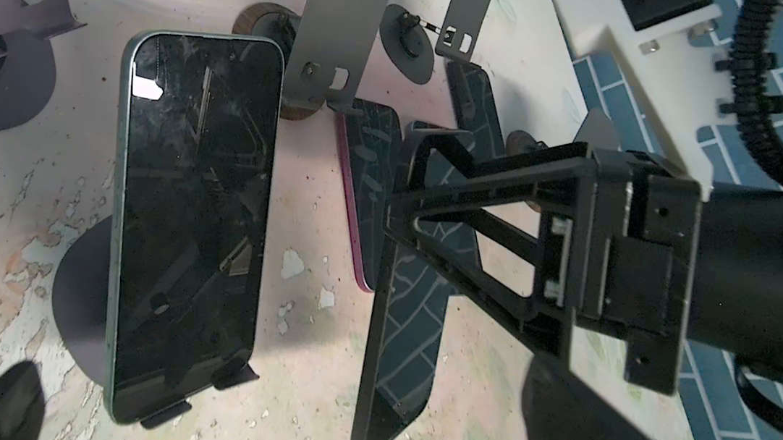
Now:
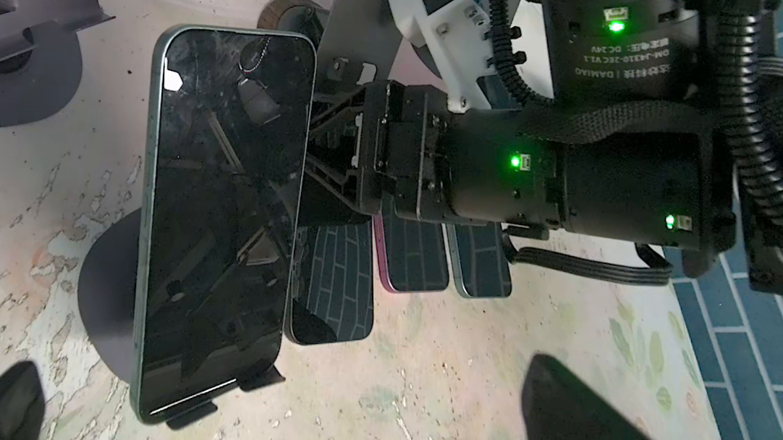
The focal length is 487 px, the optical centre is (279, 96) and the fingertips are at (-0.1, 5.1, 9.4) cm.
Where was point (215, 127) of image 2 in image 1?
[185, 129]
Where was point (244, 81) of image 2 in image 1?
[213, 85]
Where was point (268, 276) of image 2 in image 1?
[249, 285]
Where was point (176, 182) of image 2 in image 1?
[146, 183]
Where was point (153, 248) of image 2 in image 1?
[124, 249]
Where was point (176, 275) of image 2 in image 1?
[160, 287]
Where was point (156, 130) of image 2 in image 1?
[126, 132]
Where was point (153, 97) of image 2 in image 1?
[122, 100]
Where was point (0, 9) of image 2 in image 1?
out of view
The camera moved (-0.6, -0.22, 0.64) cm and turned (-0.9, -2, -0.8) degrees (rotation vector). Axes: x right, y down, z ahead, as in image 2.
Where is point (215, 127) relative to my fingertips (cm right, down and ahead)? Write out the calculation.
Same point in image 1: (185, 129)
Lens distortion: small
Without the rotation = (185, 129) rotated by (0.9, 2, 0.8) degrees = (202, 120)
Disparity in x = 202 - 215 = -13 px
Pixels from centre = 202 - 279 = -77 px
Depth = (focal length × move right - pixels from centre × move ahead) / disparity = (487 × (-0.6) - (-77) × 0.64) / (-13) = (-292.2 - (-49.28)) / (-13) = -242.92 / (-13) = 18.7 cm
Right of the camera = (x - centre x) × depth / focal length = (215 - 279) × 18.7 / 487 = -2.5 cm
Down from the camera = (y - centre y) × depth / focal length = (127 - 96) × 18.7 / 487 = 1.2 cm
From the fingertips = (right, down, depth) - fingertips = (-2.5, 1.2, 18.7) - (-0.1, 5.1, 9.4) = (-2.4, -3.9, 9.3) cm
Between the fingers? no
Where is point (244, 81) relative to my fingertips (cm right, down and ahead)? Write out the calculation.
Same point in image 1: (213, 85)
Lens distortion: small
Without the rotation = (213, 85) rotated by (0.9, 2, 0.8) degrees = (230, 77)
Disparity in x = 230 - 244 = -14 px
Pixels from centre = 230 - 279 = -49 px
Depth = (focal length × move right - pixels from centre × move ahead) / disparity = (487 × (-0.6) - (-49) × 0.64) / (-14) = (-292.2 - (-31.36)) / (-14) = -260.84 / (-14) = 18.6 cm
Right of the camera = (x - centre x) × depth / focal length = (244 - 279) × 18.6 / 487 = -1.3 cm
Down from the camera = (y - centre y) × depth / focal length = (81 - 96) × 18.6 / 487 = -0.6 cm
From the fingertips = (right, down, depth) - fingertips = (-1.3, -0.6, 18.6) - (-0.1, 5.1, 9.4) = (-1.2, -5.7, 9.2) cm
Between the fingers? no
